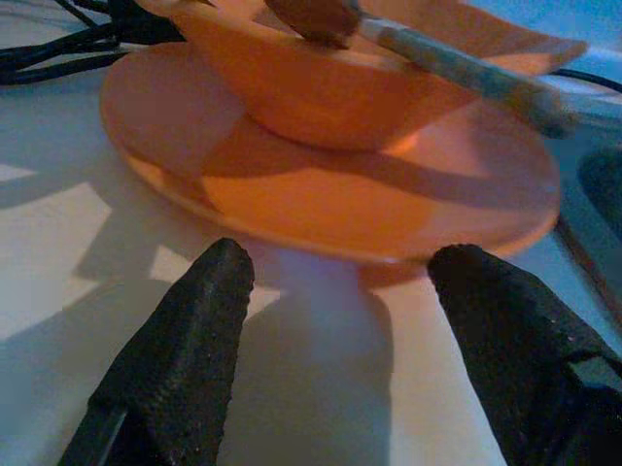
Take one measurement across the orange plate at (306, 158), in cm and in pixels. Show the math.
Real span ≈ 18.6 cm
Opposite edges: (103, 119), (558, 208)
Span in pixels = √((558 − 103)² + (208 − 119)²) = 464 px
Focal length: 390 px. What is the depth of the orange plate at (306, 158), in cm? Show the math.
Depth = focal length × real span ÷ span in pixels = 390 × 18.6 ÷ 464 = 15.6 cm
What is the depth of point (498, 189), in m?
0.17
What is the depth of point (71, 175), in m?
0.14
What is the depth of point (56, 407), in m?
0.09
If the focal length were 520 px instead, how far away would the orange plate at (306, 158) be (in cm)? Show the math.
Depth = focal length × real span ÷ span in pixels = 520 × 18.6 ÷ 464 = 20.8 cm
